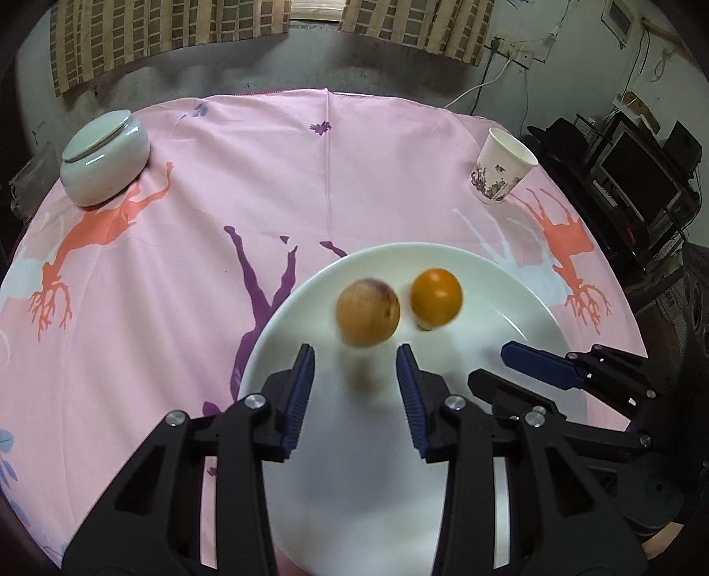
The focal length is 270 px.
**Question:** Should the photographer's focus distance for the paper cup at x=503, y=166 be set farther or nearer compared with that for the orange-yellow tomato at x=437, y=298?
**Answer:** farther

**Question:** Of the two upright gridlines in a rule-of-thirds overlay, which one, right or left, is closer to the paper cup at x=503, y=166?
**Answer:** right

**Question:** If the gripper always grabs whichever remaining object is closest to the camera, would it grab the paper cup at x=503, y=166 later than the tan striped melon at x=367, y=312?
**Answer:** yes

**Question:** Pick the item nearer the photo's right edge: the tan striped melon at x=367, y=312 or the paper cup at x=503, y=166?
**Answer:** the paper cup

